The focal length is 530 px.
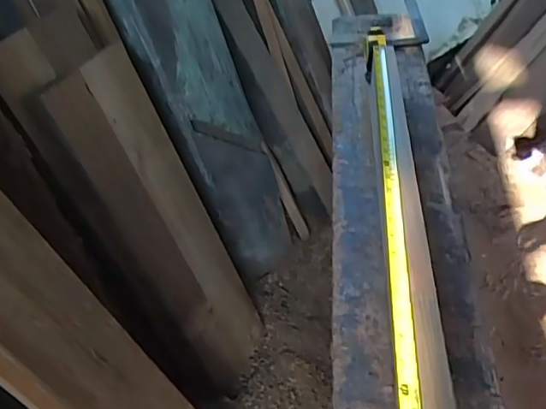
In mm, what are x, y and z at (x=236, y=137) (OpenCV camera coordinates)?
(-80, -147, 1170)

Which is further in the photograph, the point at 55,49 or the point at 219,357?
the point at 219,357

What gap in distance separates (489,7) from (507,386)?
1.357m

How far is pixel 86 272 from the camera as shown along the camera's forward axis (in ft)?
2.718

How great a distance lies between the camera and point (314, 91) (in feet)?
4.693

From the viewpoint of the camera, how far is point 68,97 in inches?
30.27

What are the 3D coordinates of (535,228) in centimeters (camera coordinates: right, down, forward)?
(77.1, 6.9, 156.9)

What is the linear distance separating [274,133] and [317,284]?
1.271 feet

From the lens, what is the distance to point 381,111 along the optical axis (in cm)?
76.6

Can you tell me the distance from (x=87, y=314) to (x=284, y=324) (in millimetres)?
627

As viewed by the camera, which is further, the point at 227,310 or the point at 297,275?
the point at 297,275

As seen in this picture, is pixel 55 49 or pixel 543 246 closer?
pixel 55 49

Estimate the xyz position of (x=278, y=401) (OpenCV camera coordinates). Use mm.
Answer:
(11, 386, 1045)

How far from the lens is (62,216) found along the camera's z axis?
0.778 m

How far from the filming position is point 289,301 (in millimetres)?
1273

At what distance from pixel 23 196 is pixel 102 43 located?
30.3cm

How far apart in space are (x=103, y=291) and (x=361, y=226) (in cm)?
42.5

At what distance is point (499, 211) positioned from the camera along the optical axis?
1587 millimetres

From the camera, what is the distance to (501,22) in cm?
200.4

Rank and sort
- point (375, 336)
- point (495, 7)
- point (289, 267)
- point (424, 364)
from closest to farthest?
point (424, 364) → point (375, 336) → point (289, 267) → point (495, 7)

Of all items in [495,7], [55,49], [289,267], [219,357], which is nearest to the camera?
[55,49]

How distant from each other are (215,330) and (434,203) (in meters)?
0.513

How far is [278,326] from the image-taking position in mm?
1215
